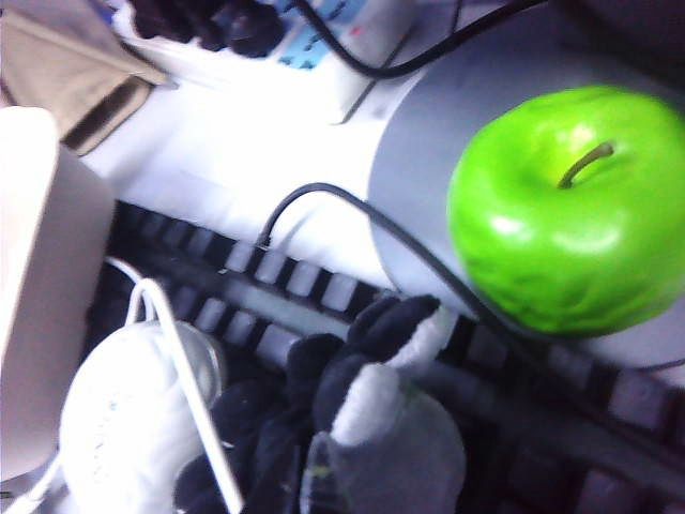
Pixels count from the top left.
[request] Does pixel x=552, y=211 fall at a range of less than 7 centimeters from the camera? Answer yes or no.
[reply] no
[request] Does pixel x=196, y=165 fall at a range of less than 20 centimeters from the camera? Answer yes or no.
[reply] no
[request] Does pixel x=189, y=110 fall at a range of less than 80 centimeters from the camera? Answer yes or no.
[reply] yes
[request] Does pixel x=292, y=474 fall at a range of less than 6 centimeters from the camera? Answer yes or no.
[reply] no
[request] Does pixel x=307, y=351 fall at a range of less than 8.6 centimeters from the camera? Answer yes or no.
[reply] no
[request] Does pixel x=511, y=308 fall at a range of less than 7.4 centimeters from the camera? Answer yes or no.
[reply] no
